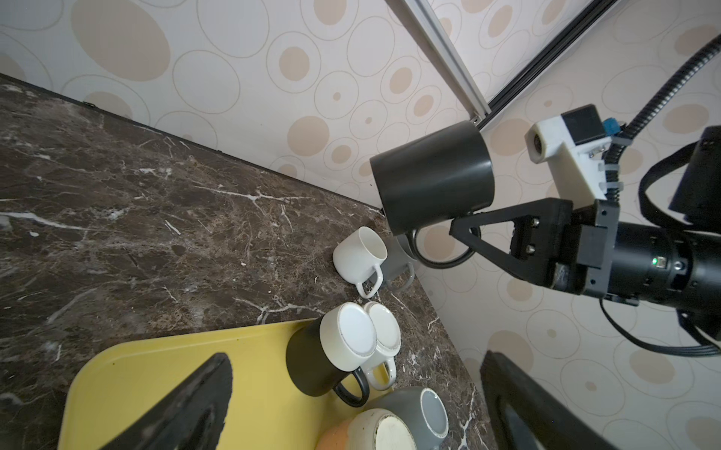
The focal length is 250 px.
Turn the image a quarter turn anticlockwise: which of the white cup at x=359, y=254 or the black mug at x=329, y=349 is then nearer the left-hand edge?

the white cup

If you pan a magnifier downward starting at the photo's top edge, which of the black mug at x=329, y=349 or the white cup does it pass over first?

the white cup

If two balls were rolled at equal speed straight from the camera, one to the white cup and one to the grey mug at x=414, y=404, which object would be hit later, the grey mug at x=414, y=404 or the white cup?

the white cup

